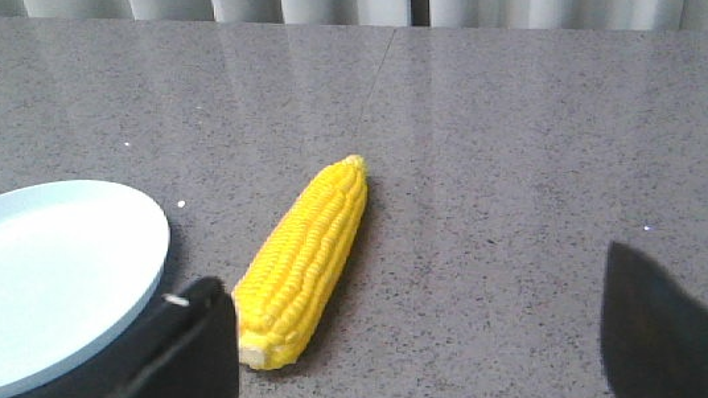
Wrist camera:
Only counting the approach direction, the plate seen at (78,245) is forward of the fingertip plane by 30 centimetres.
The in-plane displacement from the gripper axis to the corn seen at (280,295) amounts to 7 centimetres left and 13 centimetres down.
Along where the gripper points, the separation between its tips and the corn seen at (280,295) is 20 centimetres.
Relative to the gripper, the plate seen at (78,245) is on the left.
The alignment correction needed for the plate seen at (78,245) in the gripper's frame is 23 centimetres left and 15 centimetres down.
